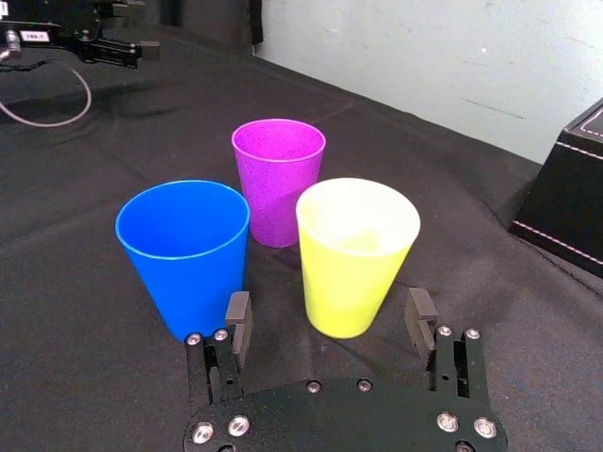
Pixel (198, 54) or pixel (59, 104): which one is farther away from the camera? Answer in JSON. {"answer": "pixel (198, 54)"}
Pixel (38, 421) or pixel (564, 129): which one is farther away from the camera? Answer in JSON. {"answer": "pixel (564, 129)"}
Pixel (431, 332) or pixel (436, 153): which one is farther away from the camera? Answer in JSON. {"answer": "pixel (436, 153)"}
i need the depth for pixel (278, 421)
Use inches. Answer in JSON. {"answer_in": 4.5}
